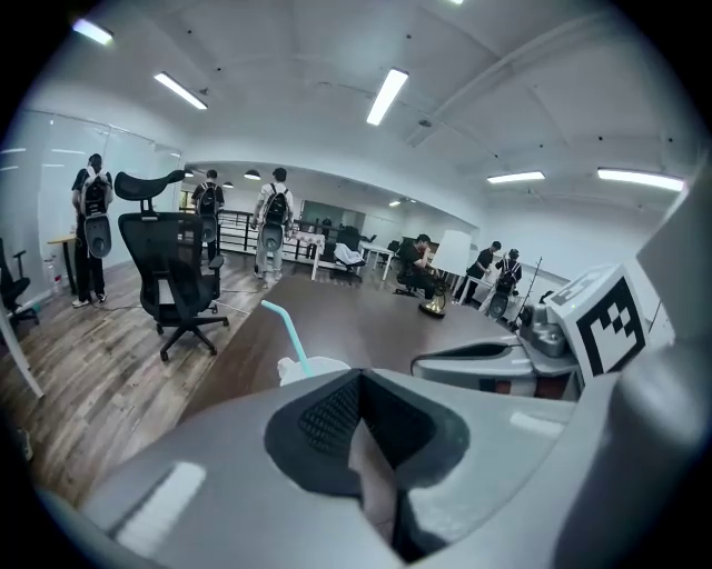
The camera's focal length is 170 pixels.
[request] Under 0.36 m from the camera, the cup @ (x=315, y=368)? Write 1 for yes and 0 for no.
[reply] 1
[request] Depth reading at the surface at (x=395, y=166)? Report lengths in metres. Tell me briefly.
[reply] Maybe 2.96 m.
[request] Estimate the distance that separates the cup @ (x=315, y=368) and the surface at (x=218, y=191). Report lengths in metres. Tell me briefly.
[reply] roughly 3.06 m
[request] Range to the surface at (x=411, y=193)? Report lengths in metres. Tell me briefly.
[reply] Roughly 3.19 m from the viewpoint.
